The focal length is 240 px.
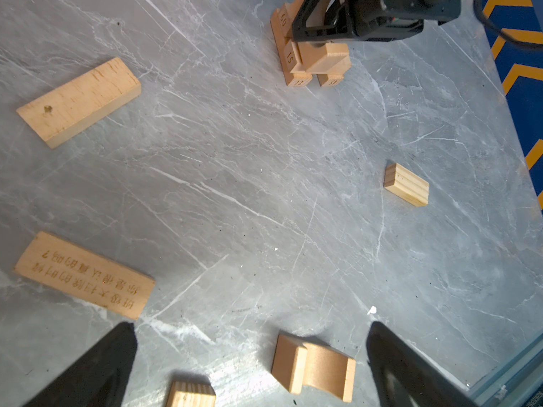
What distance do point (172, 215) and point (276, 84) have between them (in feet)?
0.55

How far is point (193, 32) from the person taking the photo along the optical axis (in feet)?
0.71

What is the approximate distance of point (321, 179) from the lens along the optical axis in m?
0.26

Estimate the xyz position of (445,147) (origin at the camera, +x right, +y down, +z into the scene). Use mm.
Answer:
(259, -79, 384)

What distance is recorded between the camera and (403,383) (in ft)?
0.26

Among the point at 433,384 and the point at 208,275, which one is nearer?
the point at 433,384

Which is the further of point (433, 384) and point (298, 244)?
point (298, 244)

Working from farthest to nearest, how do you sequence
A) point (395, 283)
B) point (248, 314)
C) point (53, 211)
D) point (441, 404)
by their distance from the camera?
1. point (395, 283)
2. point (248, 314)
3. point (53, 211)
4. point (441, 404)

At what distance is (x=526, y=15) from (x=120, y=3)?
786mm

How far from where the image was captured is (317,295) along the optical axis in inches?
9.29

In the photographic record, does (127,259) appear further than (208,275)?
No

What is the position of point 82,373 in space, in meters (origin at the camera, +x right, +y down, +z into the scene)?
(-0.053, 0.045, 0.064)

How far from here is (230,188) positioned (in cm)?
21.1

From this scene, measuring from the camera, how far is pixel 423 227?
0.33 m

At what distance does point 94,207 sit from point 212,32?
0.18m

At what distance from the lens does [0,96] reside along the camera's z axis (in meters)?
0.14

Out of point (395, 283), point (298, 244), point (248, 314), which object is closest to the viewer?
point (248, 314)

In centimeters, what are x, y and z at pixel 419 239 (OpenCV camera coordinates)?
(18.3, 4.2, 31.9)

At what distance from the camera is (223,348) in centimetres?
18.9

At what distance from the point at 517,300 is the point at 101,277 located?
54.8 centimetres

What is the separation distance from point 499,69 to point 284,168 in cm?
67.6

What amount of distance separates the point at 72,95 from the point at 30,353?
0.15 meters

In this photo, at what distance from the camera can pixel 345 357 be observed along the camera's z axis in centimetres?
20.8
